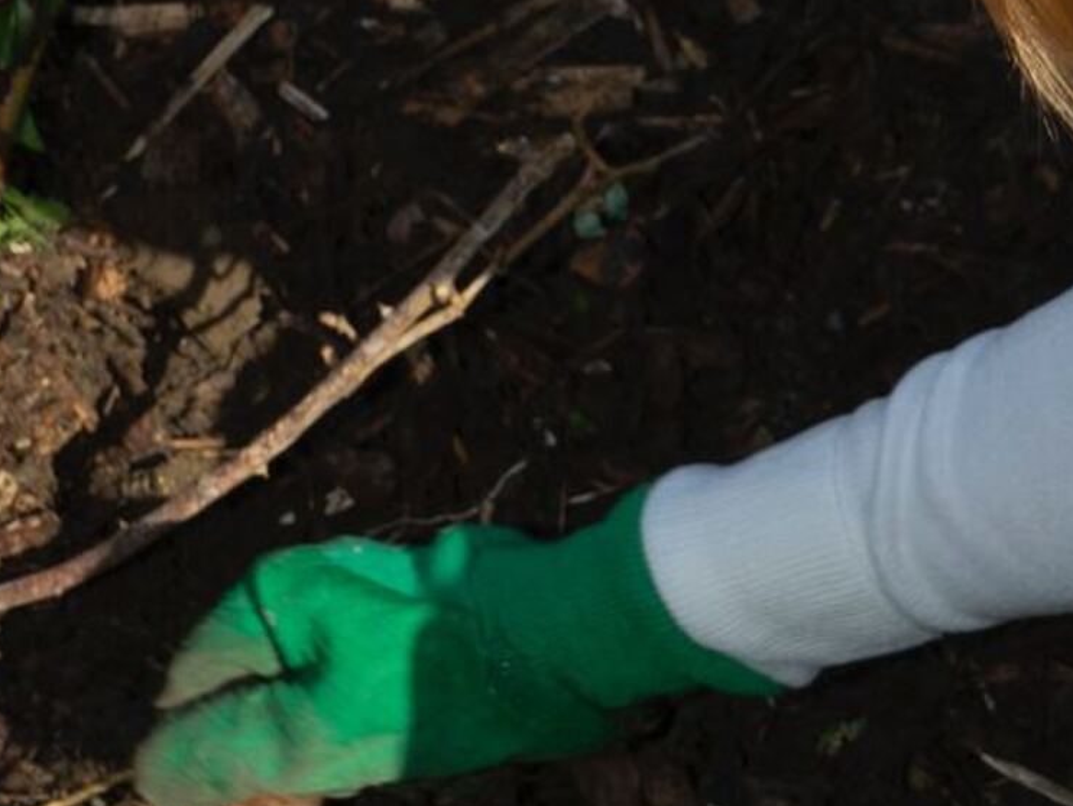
(1) distance from camera to the small stick near x=265, y=447?
A. 74.9 inches
B. 36.1 inches
Solution: B
(2) I want to know how far the small stick near x=265, y=447 is from the green gardening glove near x=420, y=663.
A. 1.3 inches
B. 2.8 inches
Solution: B
(3) Is the green gardening glove near x=420, y=663 at less than 20 inches from the camera?
A. Yes
B. No
Solution: B
(4) Please determine how far apart the point at x=169, y=397 and the point at x=988, y=783 are.
A. 9.0 inches
B. 16.8 inches
C. 4.8 inches
Solution: A
(5) Can you tell how far the point at x=988, y=783 is from the camera?
A. 16.8 inches
B. 34.9 inches
C. 8.1 inches
D. 3.9 inches
Solution: B
(6) How far off is the point at x=169, y=397 from whoever took this picture?
A. 37.1 inches
B. 231.6 inches
C. 125.7 inches
D. 68.3 inches
Solution: A
(7) how far is it the point at x=407, y=767 to the point at x=224, y=648
A. 3.4 inches
B. 2.1 inches
Solution: B
